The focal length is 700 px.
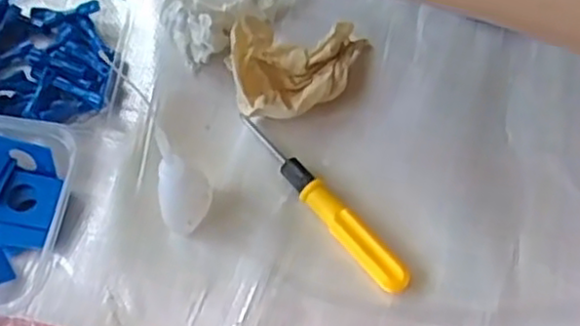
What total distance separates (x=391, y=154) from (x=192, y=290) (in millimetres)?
150

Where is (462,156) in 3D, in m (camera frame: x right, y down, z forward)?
(0.110, -0.004, 0.440)

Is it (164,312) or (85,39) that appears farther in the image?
(85,39)

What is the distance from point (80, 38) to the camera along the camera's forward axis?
1.541ft

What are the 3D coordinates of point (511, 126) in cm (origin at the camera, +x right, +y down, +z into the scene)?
(14.1, -2.3, 44.1)

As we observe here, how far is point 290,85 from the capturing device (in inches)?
17.46

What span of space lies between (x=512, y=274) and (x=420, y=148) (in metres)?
0.098

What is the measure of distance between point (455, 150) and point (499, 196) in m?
0.041

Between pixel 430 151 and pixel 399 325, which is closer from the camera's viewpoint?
pixel 399 325

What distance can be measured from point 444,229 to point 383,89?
10.5 centimetres

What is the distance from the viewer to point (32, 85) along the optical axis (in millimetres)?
461

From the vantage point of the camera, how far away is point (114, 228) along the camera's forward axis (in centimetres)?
41.9

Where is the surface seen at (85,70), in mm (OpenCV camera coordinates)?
(-132, -59, 460)

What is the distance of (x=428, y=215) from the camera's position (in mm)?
419

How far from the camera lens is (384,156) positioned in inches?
17.38

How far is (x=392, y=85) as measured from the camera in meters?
0.463

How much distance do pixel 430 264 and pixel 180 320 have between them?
0.486ft

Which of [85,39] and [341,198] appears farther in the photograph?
[85,39]

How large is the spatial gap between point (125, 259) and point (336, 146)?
0.479ft

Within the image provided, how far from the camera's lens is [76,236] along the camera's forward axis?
0.421 metres

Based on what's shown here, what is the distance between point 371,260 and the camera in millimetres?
393
